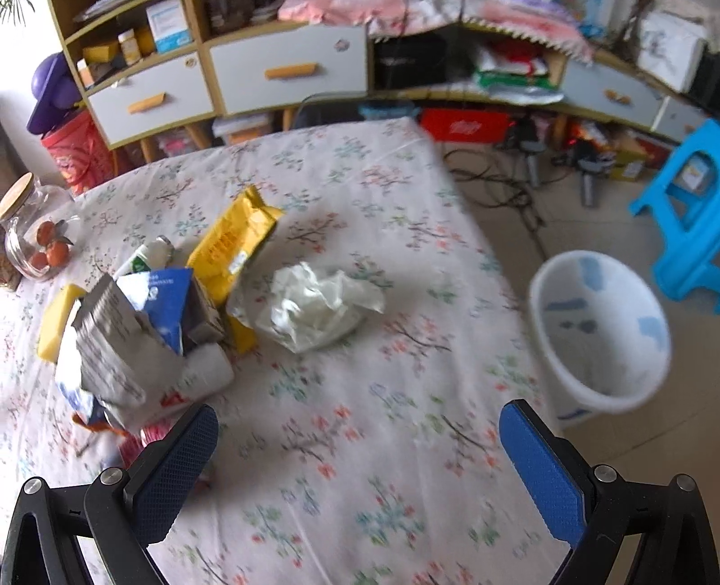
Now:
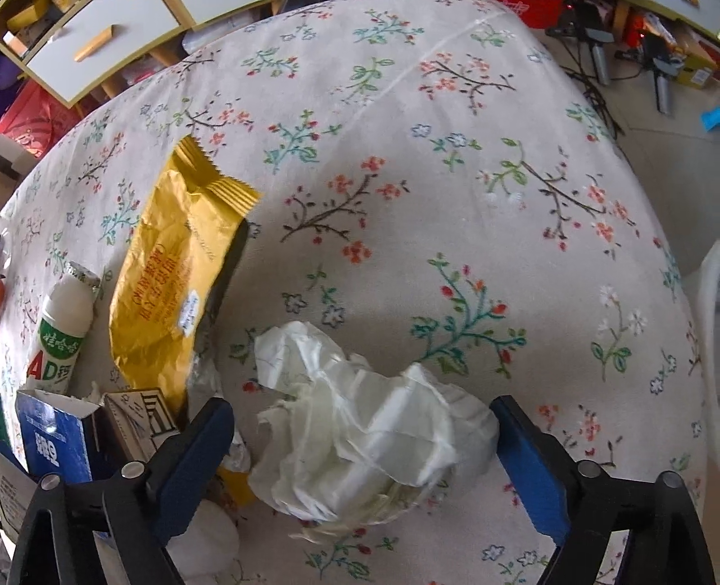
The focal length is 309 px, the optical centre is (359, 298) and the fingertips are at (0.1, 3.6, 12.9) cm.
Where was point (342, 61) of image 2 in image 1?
[325, 165]
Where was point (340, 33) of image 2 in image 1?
[327, 149]
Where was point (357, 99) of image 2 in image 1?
[329, 185]
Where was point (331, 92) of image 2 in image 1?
[317, 181]
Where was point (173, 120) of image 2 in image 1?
[229, 180]
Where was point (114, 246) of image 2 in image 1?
[184, 237]
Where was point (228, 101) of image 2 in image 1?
[263, 176]
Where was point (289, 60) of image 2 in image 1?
[298, 161]
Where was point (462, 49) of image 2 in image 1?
[388, 163]
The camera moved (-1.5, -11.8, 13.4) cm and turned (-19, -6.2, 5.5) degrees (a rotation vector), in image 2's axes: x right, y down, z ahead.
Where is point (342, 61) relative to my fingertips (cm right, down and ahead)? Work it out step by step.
Match in image 1: (325, 165)
Lens distortion: too large to triangulate
Depth ≈ 14.7 cm
Right of the camera ≈ -1.0 cm
Down from the camera ≈ -14.4 cm
From the fingertips = (right, down, depth) - fingertips = (-1.0, -14.4, 14.7) - (0.1, 3.6, 12.9) = (-1.1, -18.0, 1.8) cm
Would closing now pinch that exact spot? no
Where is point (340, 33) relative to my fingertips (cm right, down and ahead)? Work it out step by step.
Match in image 1: (327, 149)
Lens distortion: too large to triangulate
Depth ≈ 15.1 cm
Right of the camera ≈ -1.2 cm
Down from the camera ≈ -17.9 cm
From the fingertips = (right, down, depth) - fingertips = (-1.2, -17.9, 15.1) - (0.1, 3.6, 12.9) = (-1.3, -21.5, 2.2) cm
Would closing now pinch that exact spot? no
